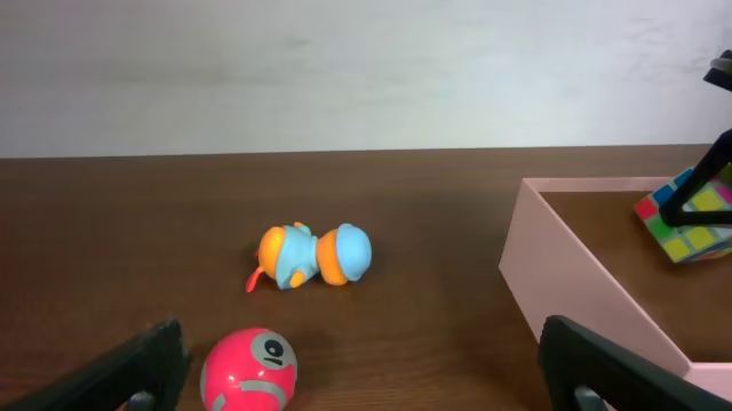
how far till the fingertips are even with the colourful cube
~17.4 cm
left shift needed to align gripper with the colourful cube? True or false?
false
